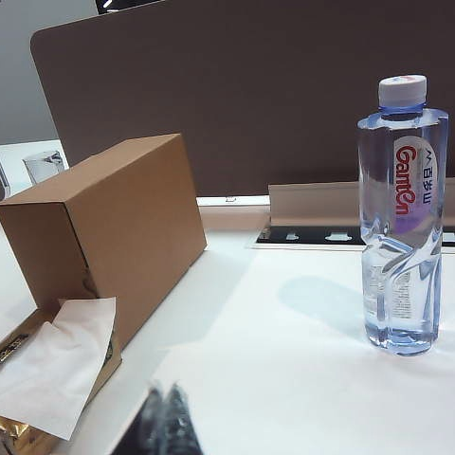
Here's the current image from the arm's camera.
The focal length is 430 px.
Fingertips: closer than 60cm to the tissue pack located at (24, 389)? Yes
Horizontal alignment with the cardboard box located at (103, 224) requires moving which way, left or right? Left
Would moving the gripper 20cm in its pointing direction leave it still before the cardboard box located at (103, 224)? Yes
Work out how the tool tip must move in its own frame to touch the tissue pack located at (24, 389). 14.2cm to the left, then 21.1cm down, then 16.3cm forward
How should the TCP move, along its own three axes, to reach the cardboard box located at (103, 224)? 10.0cm to the left, then 13.7cm down, then 29.6cm forward
